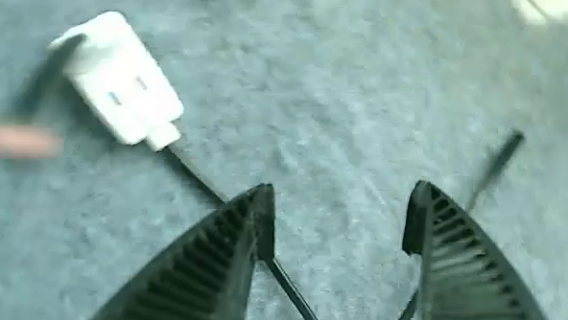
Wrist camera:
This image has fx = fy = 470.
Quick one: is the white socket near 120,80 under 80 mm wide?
Yes
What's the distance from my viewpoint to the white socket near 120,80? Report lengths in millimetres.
187
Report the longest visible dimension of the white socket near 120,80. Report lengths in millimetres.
59
